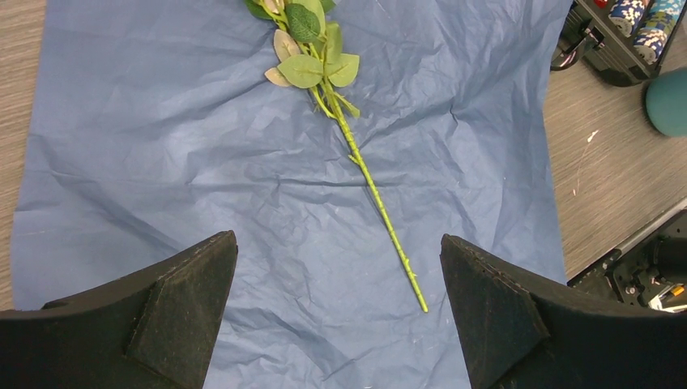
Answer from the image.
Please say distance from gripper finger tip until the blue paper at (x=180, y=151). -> It measures 0.227 m.
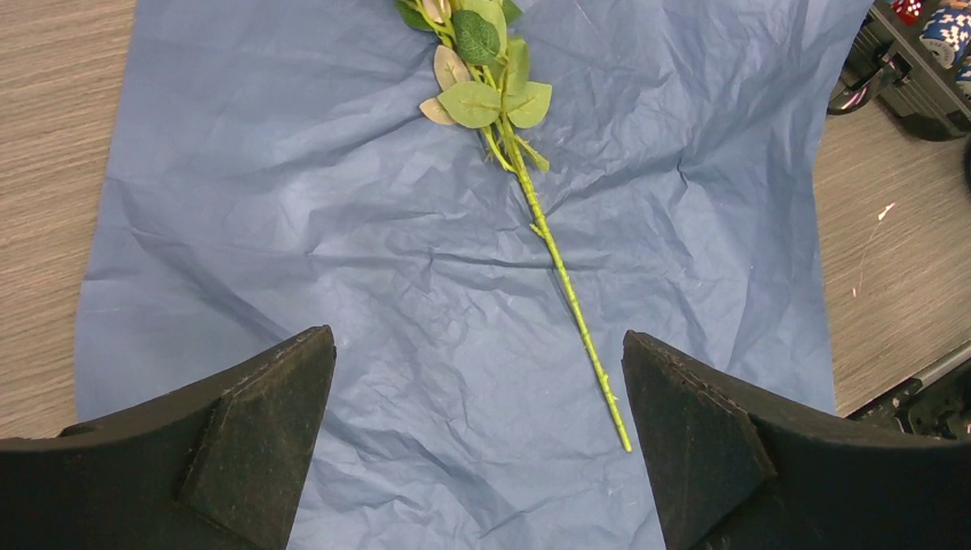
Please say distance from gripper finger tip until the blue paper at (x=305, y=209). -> It measures 0.221 m.
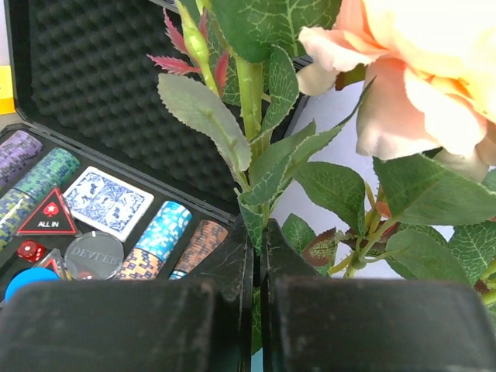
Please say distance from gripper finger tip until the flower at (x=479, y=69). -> It measures 0.101 m.
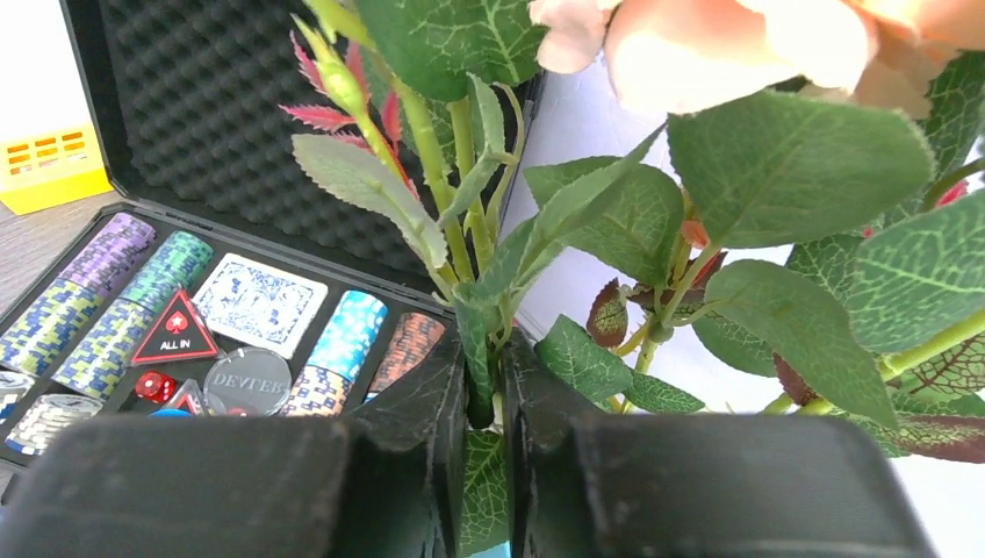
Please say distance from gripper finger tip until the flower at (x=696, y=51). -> It measures 0.099 m.
